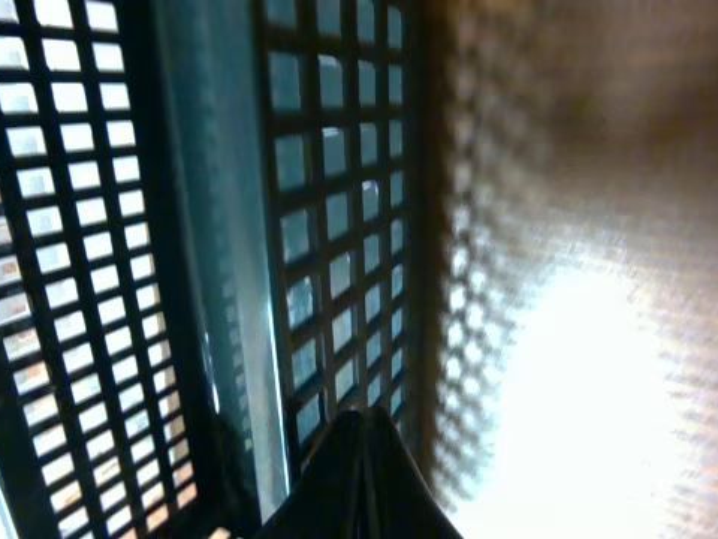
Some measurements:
From the viewpoint of this photo, the surface at (486, 77) is 12.3 cm away.
Of the surface at (524, 466) and the surface at (525, 187), the one with the larger depth is the surface at (524, 466).
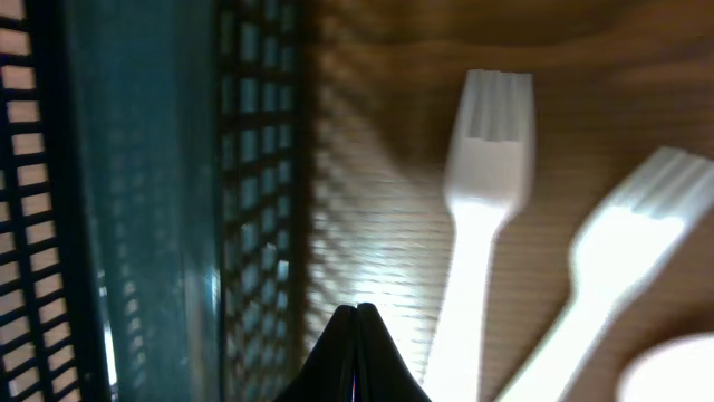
From the viewpoint of this photo, the surface at (681, 98) is 11.4 cm away.
